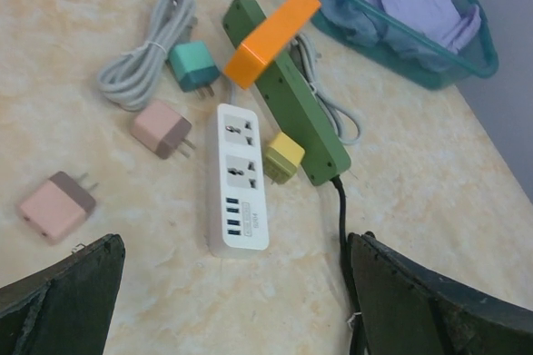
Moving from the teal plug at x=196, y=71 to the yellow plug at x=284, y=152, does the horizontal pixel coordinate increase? Yes.
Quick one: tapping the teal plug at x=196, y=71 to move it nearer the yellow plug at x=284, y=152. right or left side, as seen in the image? Left.
